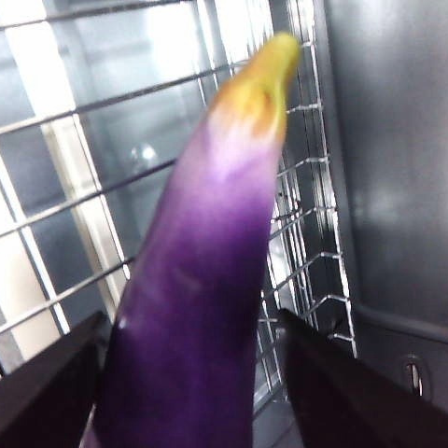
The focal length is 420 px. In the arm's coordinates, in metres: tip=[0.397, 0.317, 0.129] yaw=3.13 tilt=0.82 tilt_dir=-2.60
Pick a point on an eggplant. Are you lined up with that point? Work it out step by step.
Eggplant: at (203, 280)
Spot straight below the gripper: (194, 323)
Offset right in the picture ~ -0.011 m, after correcting for the viewing angle (in raw pixels, the point is right of the landing spot)
Offset up in the picture ~ 0.015 m
Picture right, in the arm's axes = (cos(yaw), sin(yaw)) = (cos(3.13), sin(3.13)) = (-1.000, 0.012)
Picture up, in the arm's axes = (-sin(yaw), cos(yaw)) = (-0.012, -1.000)
Move = offset right * picture right + offset up * picture up = -0.011 * (-1.000, 0.012) + 0.015 * (-0.012, -1.000) = (0.011, -0.015) m
Goal = tip + move = (0.397, 0.317) + (0.011, -0.015) = (0.408, 0.302) m
Distance to move = sqrt(0.011**2 + (-0.015)**2) = 0.019 m
Lined up (within 0.02 m)? 0.019 < 0.02, so yes
